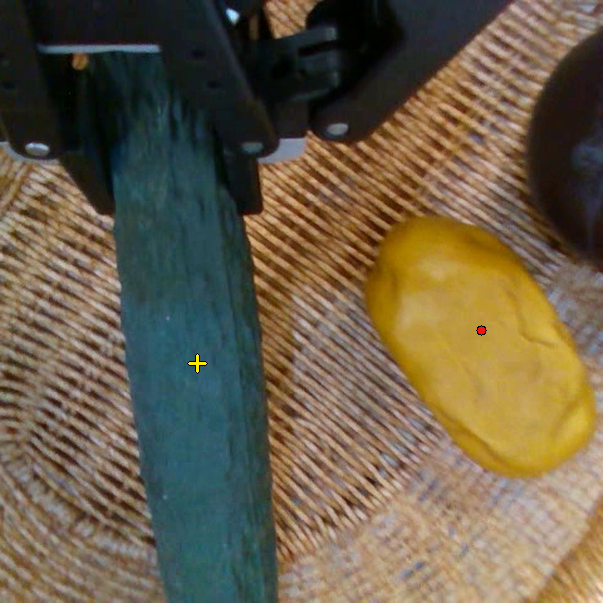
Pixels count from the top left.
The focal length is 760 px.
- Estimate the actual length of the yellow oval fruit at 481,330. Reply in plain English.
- The span of the yellow oval fruit at 481,330 along its longest direction is 0.091 m.
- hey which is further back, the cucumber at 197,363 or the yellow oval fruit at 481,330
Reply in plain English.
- Of the cucumber at 197,363 and the yellow oval fruit at 481,330, the one with the larger depth is the yellow oval fruit.
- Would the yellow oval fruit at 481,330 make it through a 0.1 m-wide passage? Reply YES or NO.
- YES
